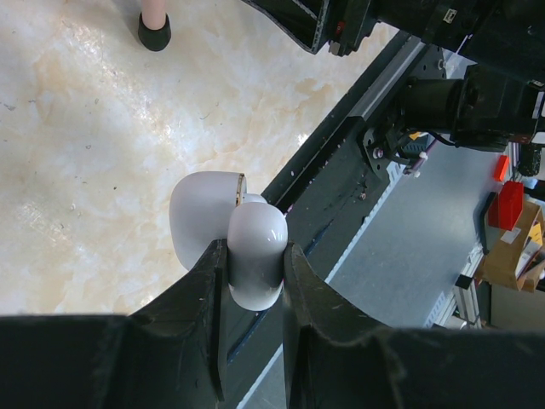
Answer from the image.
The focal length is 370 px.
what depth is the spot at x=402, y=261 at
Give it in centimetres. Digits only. 57.5
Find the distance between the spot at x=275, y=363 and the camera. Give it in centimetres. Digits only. 40.8
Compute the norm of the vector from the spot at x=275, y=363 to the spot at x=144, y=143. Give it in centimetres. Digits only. 28.4
